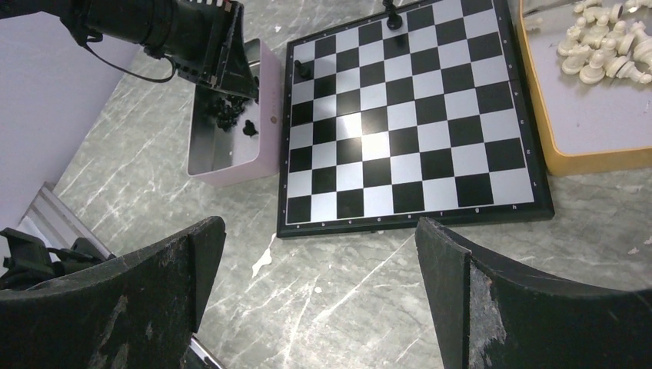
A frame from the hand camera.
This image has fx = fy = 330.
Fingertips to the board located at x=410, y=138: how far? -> 9.4 in
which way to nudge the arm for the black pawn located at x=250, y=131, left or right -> left
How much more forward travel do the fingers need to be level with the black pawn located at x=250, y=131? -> 10.9 in
